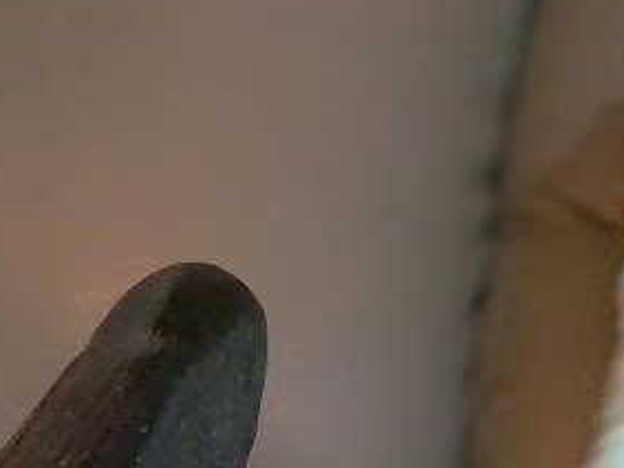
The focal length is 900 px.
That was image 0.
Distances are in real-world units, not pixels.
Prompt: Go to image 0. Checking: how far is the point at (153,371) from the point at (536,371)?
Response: 309 millimeters.

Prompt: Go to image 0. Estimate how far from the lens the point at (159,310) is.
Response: 91 millimeters.

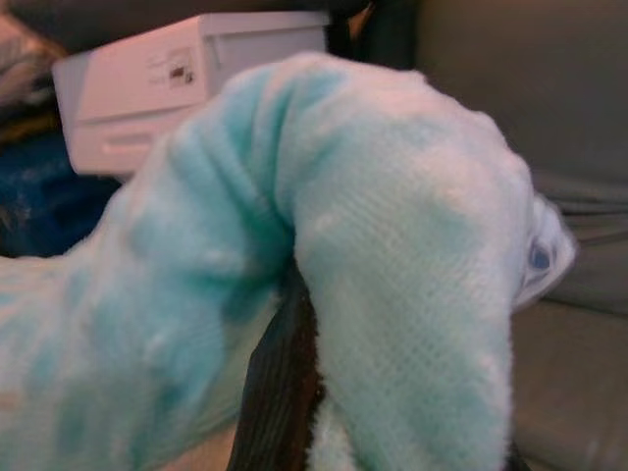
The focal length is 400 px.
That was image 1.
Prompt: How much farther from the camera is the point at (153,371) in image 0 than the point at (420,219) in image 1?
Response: 23 millimeters.

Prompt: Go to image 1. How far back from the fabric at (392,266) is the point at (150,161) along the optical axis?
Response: 38 millimeters.

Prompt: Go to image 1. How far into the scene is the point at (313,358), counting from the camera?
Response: 61 millimeters.

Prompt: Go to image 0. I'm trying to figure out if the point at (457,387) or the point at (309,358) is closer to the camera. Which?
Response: The point at (309,358).

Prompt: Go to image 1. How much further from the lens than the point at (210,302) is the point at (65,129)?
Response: 670 millimeters.

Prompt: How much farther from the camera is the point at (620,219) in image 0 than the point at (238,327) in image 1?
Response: 345 millimeters.

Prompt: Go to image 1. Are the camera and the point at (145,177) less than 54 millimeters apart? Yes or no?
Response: No.

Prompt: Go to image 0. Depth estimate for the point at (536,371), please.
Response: 365 millimeters.

